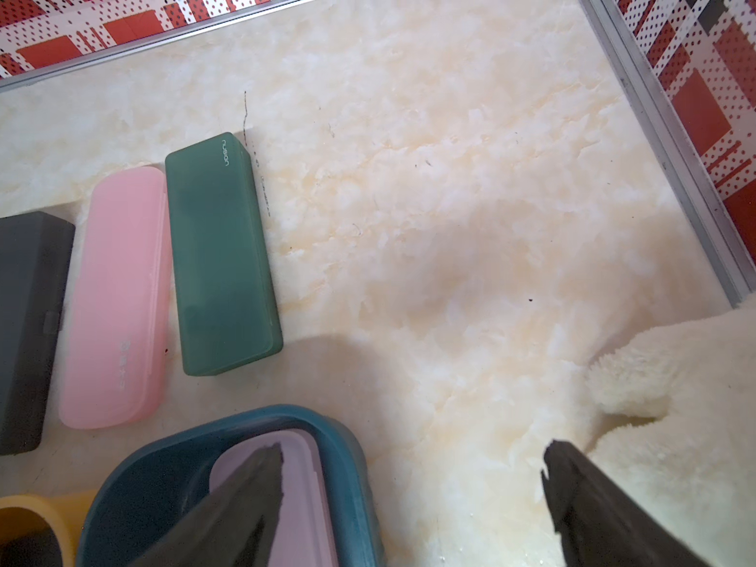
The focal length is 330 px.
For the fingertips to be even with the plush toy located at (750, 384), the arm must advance 0.055 m.
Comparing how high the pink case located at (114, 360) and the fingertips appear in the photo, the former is higher.
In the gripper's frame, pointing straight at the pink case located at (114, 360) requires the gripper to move down.
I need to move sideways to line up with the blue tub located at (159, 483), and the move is 0.178 m to the left.
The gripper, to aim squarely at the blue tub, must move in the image down.
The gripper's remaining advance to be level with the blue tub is 0.081 m.
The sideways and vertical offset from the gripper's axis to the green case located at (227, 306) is 0.155 m to the left and 0.044 m down.
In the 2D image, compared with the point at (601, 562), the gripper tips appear higher.
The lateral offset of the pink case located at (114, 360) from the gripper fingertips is 0.252 m to the left.
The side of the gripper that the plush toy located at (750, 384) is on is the right.
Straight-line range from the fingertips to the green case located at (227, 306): 0.234 m.
